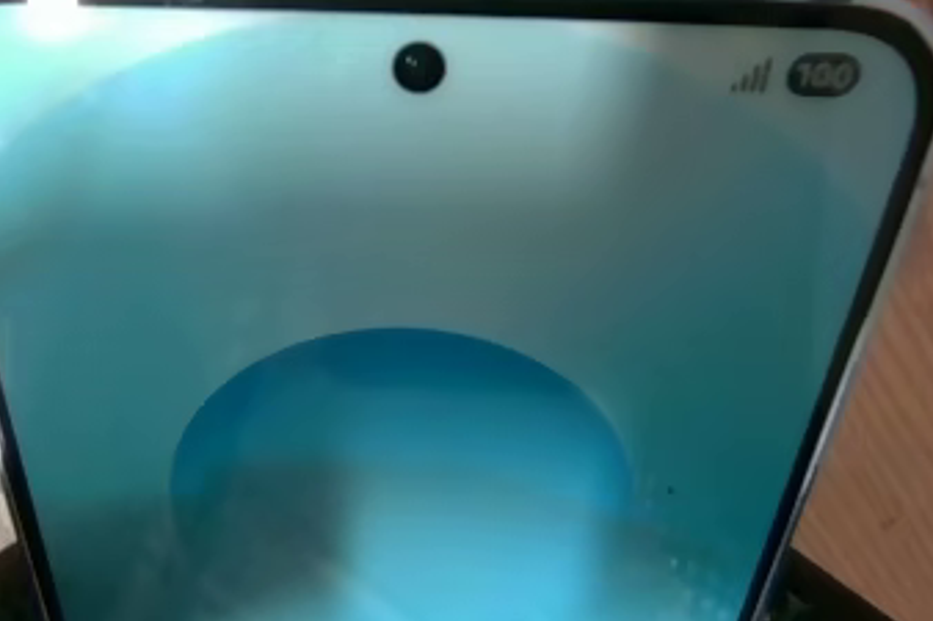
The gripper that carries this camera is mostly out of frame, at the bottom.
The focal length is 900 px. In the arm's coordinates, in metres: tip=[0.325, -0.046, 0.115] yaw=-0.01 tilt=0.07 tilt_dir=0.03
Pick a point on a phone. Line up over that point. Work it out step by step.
Phone: at (420, 233)
Going straight down, the gripper lands at: (378, 603)
Gap right in the image ≈ 0.003 m
Gap up in the image ≈ 0.046 m
Image right, in the arm's axes = (cos(yaw), sin(yaw)) = (cos(-0.01), sin(-0.01)) = (1.000, -0.010)
Image up, in the arm's axes = (-sin(yaw), cos(yaw)) = (0.010, 1.000)
Move = gap right * image right + gap up * image up = 0.003 * (1.000, -0.010) + 0.046 * (0.010, 1.000) = (0.003, 0.046) m
Target = tip + move = (0.325, -0.046) + (0.003, 0.046) = (0.328, 0.000) m
Distance to move = sqrt(0.003^2 + 0.046^2) = 0.046 m
Lined up already (within 0.02 m)? 0.046 >= 0.02, so no
